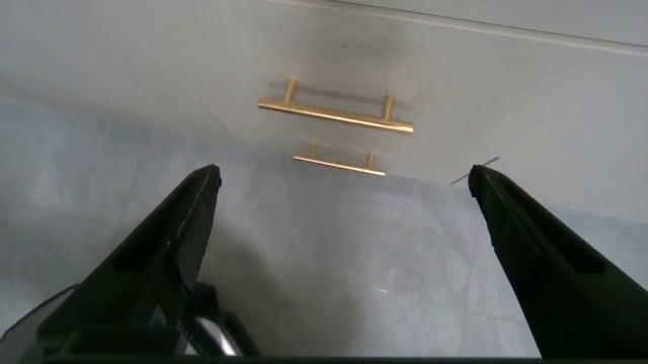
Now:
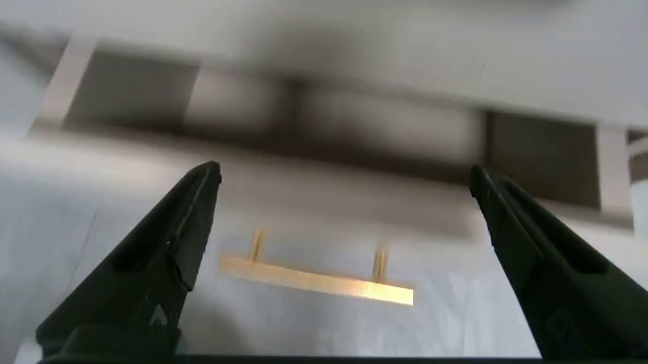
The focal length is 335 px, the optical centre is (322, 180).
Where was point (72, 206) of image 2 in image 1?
[121, 147]
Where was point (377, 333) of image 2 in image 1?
[388, 270]
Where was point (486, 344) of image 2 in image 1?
[491, 287]
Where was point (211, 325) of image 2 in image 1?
[239, 254]
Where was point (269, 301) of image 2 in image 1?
[291, 237]
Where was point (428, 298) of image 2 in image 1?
[438, 240]
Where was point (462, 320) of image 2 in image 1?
[469, 263]
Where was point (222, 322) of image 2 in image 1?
[249, 252]
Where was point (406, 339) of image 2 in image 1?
[415, 277]
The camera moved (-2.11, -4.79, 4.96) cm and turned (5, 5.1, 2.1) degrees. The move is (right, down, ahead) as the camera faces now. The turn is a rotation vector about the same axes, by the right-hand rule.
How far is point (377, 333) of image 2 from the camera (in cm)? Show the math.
Same point in image 1: (388, 270)
Lens distortion: small
Corrected for the turn = (388, 270) rotated by (-5, -5.1, -2.1) degrees = (363, 299)
Disparity in y = 299 - 333 = -34 px
Pixels from centre = 299 - 180 = 119 px
Depth = (focal length * move down - pixels from centre * move ahead) / disparity = (335 * (-4.79) - 119 * 4.96) / (-34) = (-1604.65 - 590.24) / (-34) = -2194.89 / (-34) = 64.6 cm
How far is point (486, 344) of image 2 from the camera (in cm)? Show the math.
Same point in image 1: (491, 287)
Lens distortion: small
Corrected for the turn = (491, 287) rotated by (-5, -5.1, -2.1) degrees = (464, 309)
Disparity in y = 309 - 344 = -35 px
Pixels from centre = 309 - 180 = 129 px
Depth = (focal length * move down - pixels from centre * move ahead) / disparity = (335 * (-4.79) - 129 * 4.96) / (-35) = (-1604.65 - 639.84) / (-35) = -2244.49 / (-35) = 64.1 cm
